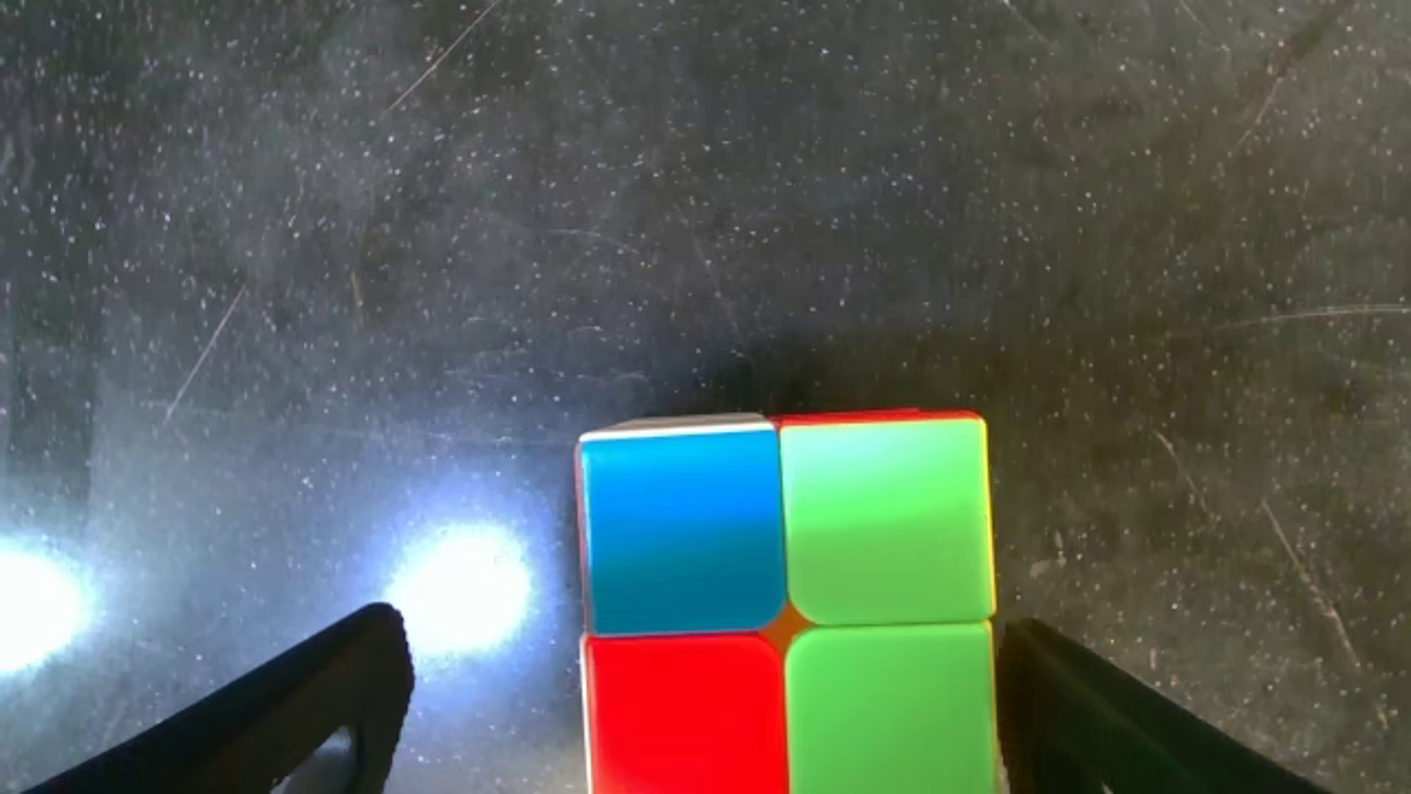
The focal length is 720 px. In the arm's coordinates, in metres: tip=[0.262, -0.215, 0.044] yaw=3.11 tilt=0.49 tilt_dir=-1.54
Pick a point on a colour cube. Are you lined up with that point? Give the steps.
Colour cube: at (785, 539)
Where the gripper would land: (704, 625)
Error right in the image ≈ 0.011 m
Error up in the image ≈ 0.014 m
Image right, in the arm's axes = (cos(yaw), sin(yaw)) = (cos(3.11), sin(3.11)) = (-1.000, 0.032)
Image up, in the arm's axes = (-sin(yaw), cos(yaw)) = (-0.032, -1.000)
Move = error right × image right + error up × image up = 0.011 × (-1.000, 0.032) + 0.014 × (-0.032, -1.000) = (-0.011, -0.014) m
Target = tip + move = (0.262, -0.215) + (-0.011, -0.014) = (0.251, -0.229) m
Length of the move = √((-0.011)² + (-0.014)²) = 0.018 m
Lined up (within 0.02 m)? 0.018 < 0.02, so yes
